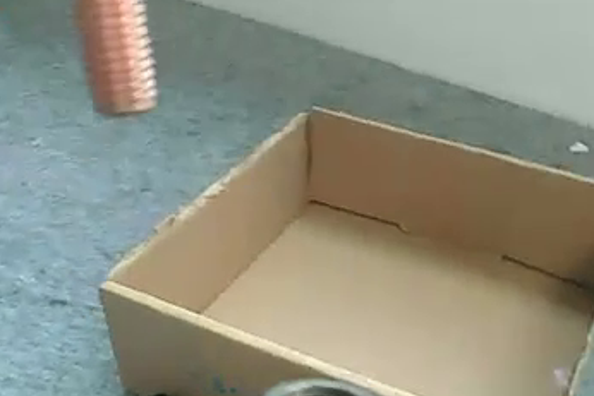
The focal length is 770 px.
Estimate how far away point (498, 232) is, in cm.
34.8
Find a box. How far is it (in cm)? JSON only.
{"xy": [426, 270], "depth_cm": 35.2}
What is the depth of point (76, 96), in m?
0.477
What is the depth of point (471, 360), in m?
0.310
